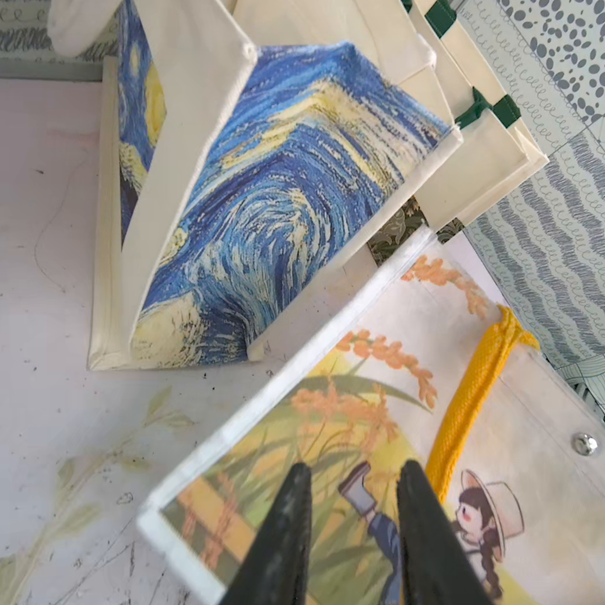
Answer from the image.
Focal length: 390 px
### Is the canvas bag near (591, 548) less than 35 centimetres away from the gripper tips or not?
yes

